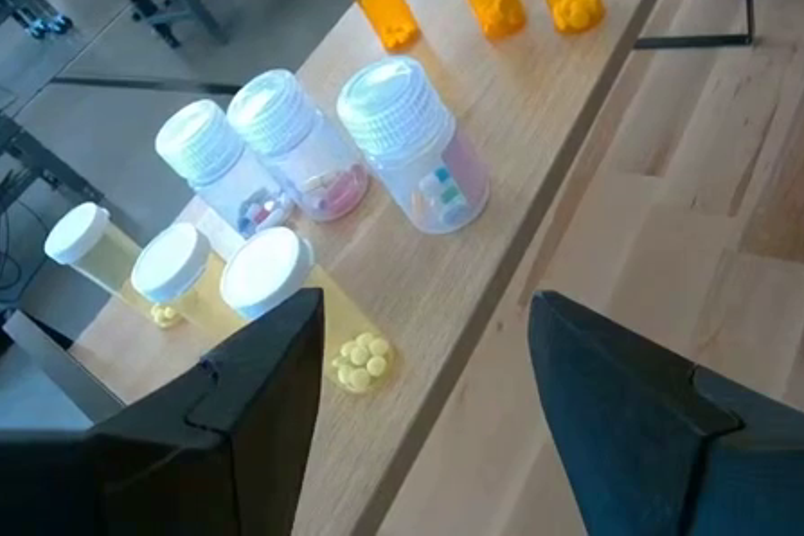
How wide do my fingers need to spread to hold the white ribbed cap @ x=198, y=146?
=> approximately 3.3 cm
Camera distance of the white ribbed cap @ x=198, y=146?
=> approximately 24.1 cm
